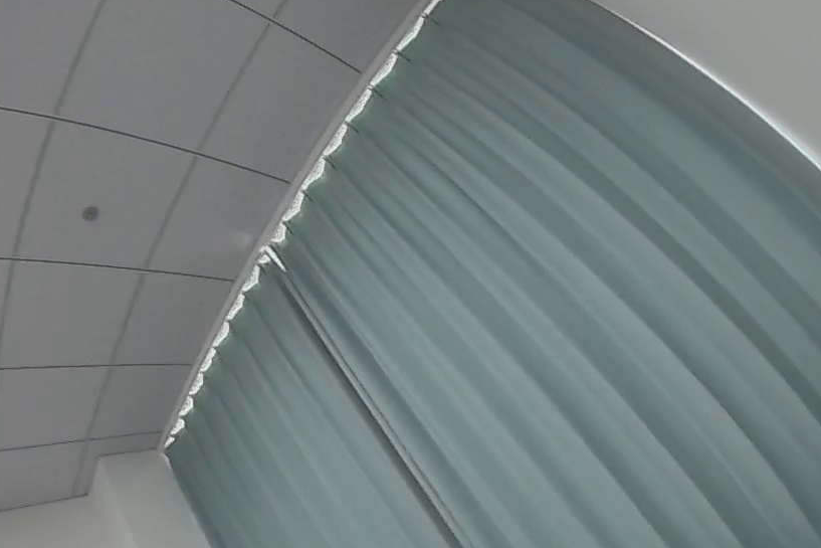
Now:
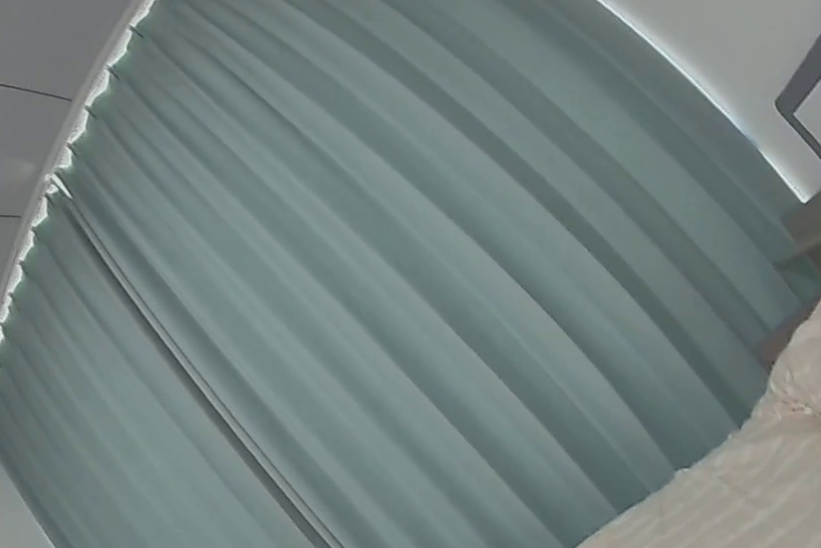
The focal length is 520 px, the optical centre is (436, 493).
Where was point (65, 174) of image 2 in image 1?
[279, 248]
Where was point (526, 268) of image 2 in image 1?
[714, 377]
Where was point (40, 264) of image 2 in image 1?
[250, 326]
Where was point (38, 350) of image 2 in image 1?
[239, 401]
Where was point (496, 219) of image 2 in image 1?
[690, 331]
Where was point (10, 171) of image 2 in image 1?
[230, 240]
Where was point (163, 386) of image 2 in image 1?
[363, 449]
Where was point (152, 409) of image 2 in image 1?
[349, 468]
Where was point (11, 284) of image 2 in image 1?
[217, 338]
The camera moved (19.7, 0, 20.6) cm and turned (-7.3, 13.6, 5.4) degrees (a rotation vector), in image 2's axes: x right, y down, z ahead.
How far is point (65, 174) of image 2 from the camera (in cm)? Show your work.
In image 1: (279, 248)
Lens distortion: too large to triangulate
Estimated depth ~ 173.5 cm
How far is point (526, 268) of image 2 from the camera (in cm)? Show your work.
In image 1: (714, 377)
Lens distortion: too large to triangulate
Estimated depth ~ 131.5 cm
